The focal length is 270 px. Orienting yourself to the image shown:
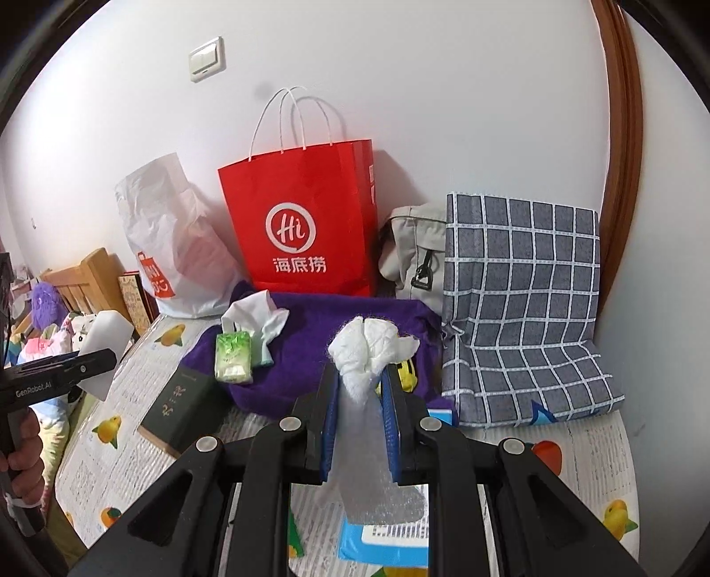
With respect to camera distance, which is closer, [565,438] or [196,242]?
[565,438]

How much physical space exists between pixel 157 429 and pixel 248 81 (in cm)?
58.0

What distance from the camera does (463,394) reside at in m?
0.287

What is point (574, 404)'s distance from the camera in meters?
0.246

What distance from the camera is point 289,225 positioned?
0.399m

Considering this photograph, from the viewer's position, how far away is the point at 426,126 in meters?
0.380

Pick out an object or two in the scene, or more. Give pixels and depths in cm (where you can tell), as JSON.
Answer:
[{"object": "crumpled white tissue", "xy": [368, 351]}, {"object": "purple towel", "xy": [320, 329], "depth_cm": 44.0}, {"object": "dark box", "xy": [187, 413], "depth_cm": 25.6}, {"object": "grey backpack", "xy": [415, 249], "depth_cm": 41.0}, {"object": "grey checked cloth", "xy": [524, 302], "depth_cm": 33.3}, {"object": "green tissue pack", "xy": [233, 357], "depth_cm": 35.6}]

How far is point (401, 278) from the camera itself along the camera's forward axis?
17.41 inches

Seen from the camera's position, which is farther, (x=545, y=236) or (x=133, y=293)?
(x=133, y=293)

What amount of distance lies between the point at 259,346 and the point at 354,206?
24.7 cm

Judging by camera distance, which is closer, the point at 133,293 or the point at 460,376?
the point at 460,376

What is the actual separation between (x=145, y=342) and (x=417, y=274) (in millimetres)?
561

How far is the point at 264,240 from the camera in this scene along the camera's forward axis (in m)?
0.423

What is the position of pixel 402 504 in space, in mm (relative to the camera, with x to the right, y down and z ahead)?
(17, 83, 89)

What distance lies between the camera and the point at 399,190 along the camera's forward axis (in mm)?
457

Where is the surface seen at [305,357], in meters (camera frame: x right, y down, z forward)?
(-0.083, 0.083, 0.393)

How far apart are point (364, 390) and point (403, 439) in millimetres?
42

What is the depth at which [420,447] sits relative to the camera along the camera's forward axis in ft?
0.224
